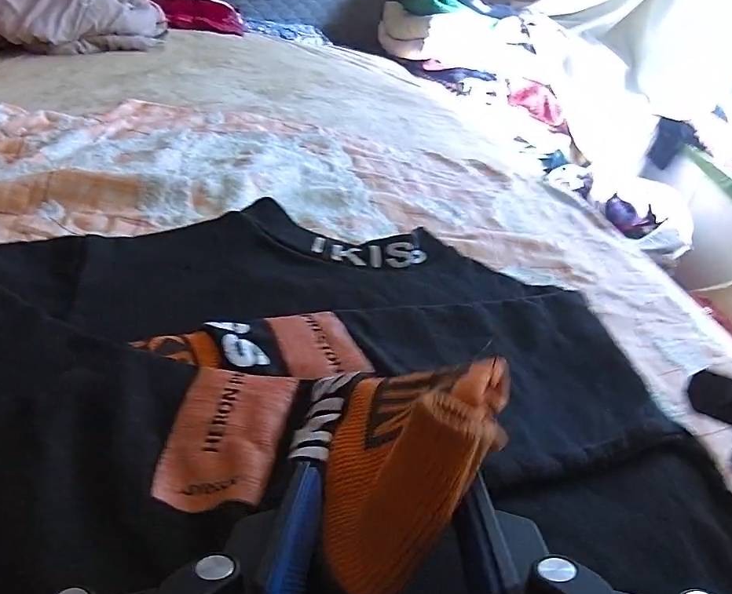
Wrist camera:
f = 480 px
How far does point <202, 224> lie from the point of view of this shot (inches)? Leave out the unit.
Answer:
11.5
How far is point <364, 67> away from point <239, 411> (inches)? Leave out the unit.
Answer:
54.1
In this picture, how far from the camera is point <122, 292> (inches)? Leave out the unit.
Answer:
8.8
